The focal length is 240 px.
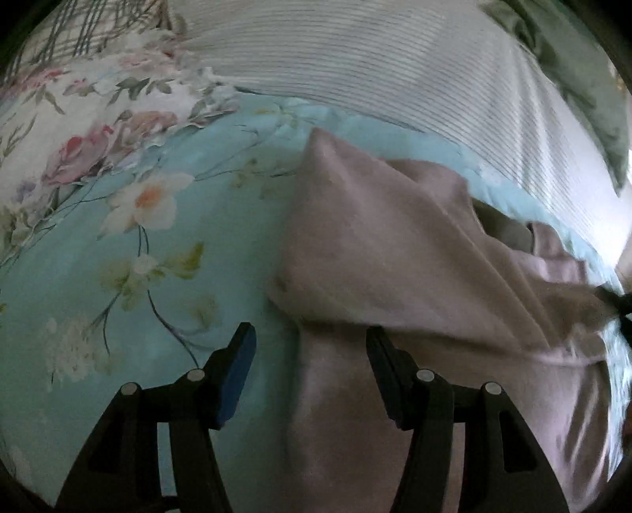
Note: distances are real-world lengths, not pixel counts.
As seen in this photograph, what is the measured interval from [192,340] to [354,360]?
0.09m

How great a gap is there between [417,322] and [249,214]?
0.15m

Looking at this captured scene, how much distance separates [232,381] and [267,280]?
0.290 feet

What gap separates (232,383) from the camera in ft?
0.26

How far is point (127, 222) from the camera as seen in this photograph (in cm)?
17.1

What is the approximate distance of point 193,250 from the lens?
16.6cm

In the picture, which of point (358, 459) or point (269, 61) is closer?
point (358, 459)

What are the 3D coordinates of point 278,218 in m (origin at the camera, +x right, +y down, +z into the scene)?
(-0.026, -0.040, 0.195)

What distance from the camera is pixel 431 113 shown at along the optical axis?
298 mm

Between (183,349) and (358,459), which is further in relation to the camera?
(183,349)

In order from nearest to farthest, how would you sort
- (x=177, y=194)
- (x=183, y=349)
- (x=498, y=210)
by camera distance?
(x=183, y=349), (x=177, y=194), (x=498, y=210)

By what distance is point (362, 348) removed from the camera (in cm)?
12.8

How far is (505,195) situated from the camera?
0.980ft

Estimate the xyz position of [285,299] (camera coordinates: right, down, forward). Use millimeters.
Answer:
(-14, 18, 137)

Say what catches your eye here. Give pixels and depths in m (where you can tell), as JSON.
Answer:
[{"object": "rose-print pillow", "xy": [79, 118]}, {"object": "white ribbed blanket", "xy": [395, 67], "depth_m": 0.258}, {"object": "light-blue floral bedsheet", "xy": [138, 276], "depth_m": 0.144}, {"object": "dusty-pink sweater", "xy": [395, 245], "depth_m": 0.146}, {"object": "green cloth", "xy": [573, 71]}]

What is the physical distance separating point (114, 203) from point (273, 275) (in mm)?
185

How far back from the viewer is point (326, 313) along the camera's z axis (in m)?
0.13

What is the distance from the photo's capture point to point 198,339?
5.11 inches
